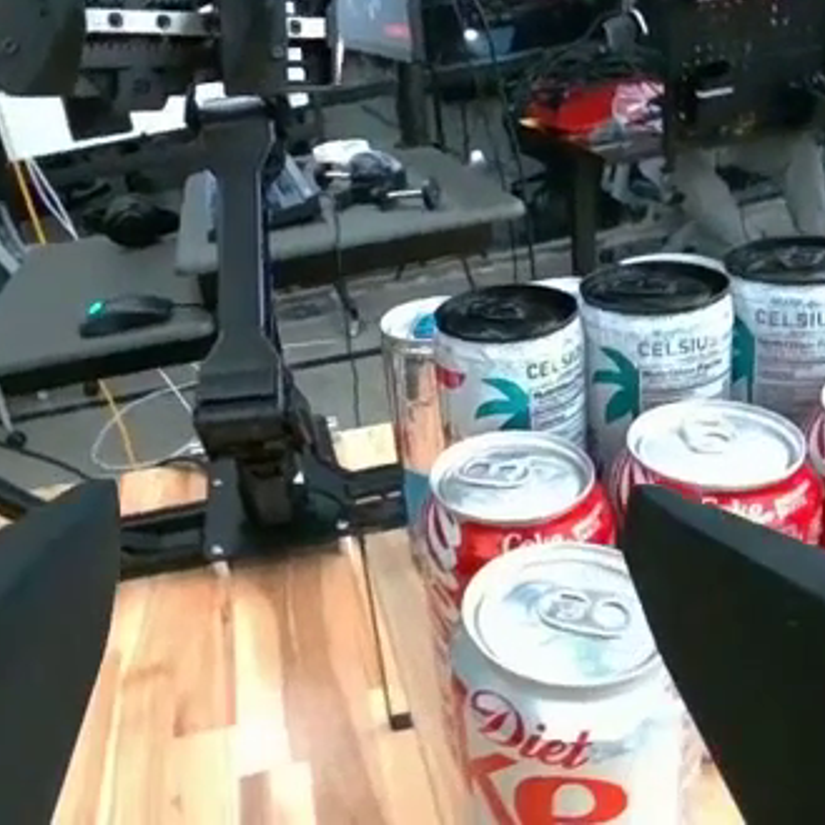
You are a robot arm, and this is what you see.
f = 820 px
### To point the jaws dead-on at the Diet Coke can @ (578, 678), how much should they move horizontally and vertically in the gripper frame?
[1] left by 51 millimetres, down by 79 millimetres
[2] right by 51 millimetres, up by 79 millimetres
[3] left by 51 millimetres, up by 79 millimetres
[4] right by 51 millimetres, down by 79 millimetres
4

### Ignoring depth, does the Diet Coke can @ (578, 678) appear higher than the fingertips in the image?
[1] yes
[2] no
2

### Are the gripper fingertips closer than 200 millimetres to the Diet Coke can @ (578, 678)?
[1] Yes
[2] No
1

